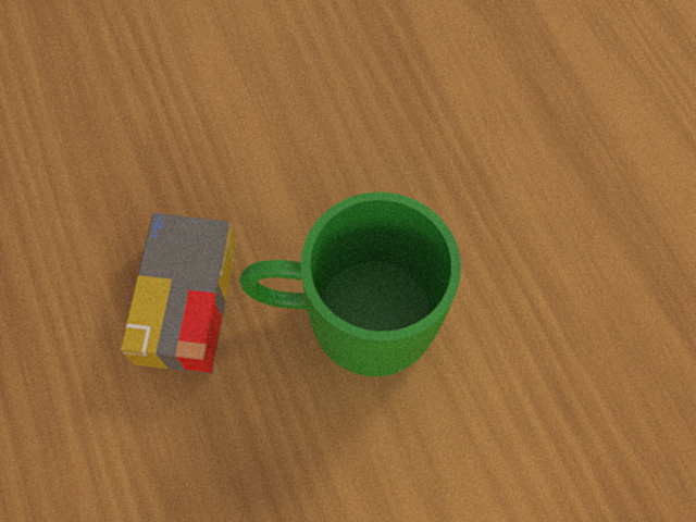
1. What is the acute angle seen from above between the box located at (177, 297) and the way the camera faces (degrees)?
5 deg
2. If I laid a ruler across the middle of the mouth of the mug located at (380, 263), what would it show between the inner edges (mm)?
73 mm
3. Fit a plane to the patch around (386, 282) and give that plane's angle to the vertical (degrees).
90 deg
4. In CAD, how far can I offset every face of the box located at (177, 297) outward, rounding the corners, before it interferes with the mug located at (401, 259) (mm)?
17 mm
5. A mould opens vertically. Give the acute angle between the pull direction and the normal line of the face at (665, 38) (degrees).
0 deg
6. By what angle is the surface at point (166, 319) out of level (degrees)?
0 deg
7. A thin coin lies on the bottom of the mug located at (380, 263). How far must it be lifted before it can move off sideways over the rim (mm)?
81 mm
